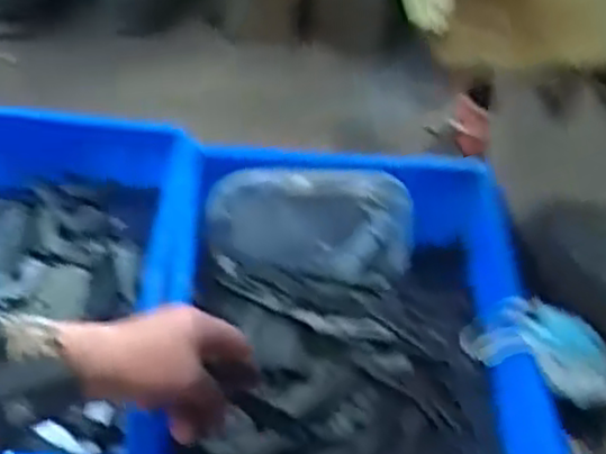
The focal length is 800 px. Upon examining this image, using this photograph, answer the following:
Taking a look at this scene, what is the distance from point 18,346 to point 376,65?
187.9cm

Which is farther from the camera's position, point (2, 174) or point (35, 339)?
point (2, 174)

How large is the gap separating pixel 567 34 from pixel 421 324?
0.37 m

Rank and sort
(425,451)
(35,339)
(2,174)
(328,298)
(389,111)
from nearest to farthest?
(35,339) < (425,451) < (328,298) < (2,174) < (389,111)

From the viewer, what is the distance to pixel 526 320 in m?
0.65

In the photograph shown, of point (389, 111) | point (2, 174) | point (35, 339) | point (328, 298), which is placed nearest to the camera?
point (35, 339)

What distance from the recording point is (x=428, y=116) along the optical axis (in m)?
2.14

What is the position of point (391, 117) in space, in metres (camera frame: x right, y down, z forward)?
(0.242, -0.298, 2.171)

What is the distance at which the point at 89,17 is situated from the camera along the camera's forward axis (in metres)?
2.26

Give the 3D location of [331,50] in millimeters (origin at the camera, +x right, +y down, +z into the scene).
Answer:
(84, -526, 2375)

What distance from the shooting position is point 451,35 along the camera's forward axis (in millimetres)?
409

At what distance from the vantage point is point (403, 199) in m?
0.78

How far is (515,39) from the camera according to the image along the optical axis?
421mm

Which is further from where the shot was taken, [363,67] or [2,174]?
[363,67]

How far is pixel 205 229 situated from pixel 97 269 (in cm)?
11.8

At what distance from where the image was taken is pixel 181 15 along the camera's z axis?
101.67 inches

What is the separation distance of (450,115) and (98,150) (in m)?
1.45

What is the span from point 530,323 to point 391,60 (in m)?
1.68

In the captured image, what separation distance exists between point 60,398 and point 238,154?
1.453 ft

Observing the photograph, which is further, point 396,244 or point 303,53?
point 303,53

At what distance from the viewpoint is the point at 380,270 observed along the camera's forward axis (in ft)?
2.54

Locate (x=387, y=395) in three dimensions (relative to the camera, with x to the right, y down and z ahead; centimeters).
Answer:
(7.2, 14.4, 68.3)

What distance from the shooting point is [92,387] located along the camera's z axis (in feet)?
1.54
